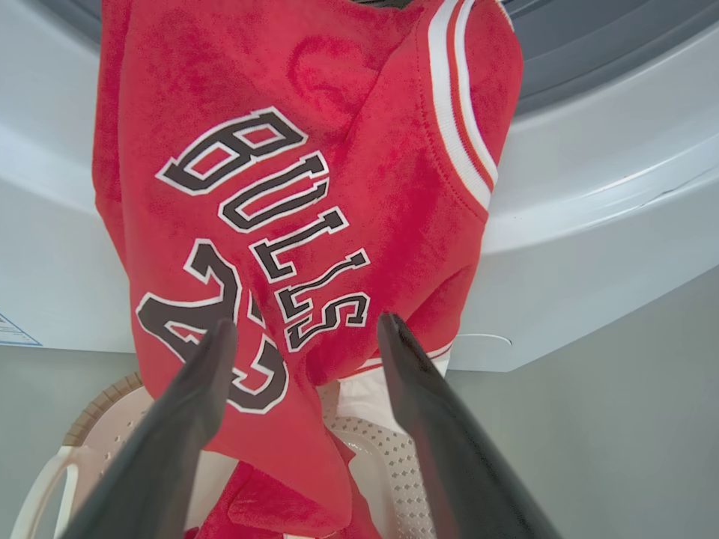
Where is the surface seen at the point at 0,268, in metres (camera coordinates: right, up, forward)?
(-0.209, 0.000, 0.186)

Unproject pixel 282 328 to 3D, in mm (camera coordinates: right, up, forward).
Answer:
(-43, -33, 202)

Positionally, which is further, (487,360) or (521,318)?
(487,360)

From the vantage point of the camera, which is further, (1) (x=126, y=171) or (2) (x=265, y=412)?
(2) (x=265, y=412)

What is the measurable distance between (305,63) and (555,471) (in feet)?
1.49

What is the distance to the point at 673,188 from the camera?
0.18 meters

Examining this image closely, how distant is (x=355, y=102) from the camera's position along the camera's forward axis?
5.38 inches

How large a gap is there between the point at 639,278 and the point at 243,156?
26.7 cm

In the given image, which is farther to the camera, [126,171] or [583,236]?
[583,236]

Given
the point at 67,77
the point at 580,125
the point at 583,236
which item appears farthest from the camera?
the point at 583,236

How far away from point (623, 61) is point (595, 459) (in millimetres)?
435

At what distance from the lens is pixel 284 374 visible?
182 millimetres

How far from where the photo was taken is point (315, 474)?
0.22 m

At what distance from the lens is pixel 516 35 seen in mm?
148

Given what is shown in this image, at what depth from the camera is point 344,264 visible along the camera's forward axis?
180 mm

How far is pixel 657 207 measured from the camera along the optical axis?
0.19 metres

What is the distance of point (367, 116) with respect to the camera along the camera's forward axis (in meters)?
0.14

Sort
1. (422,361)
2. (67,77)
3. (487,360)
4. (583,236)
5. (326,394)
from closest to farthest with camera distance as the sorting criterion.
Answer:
(422,361), (67,77), (583,236), (326,394), (487,360)

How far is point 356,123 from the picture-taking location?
0.458ft

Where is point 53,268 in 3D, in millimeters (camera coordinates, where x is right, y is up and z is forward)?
(-177, 0, 191)

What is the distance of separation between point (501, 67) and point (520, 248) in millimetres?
106

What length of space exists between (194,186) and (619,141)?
18.3 centimetres

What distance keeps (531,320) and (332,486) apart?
0.667 feet
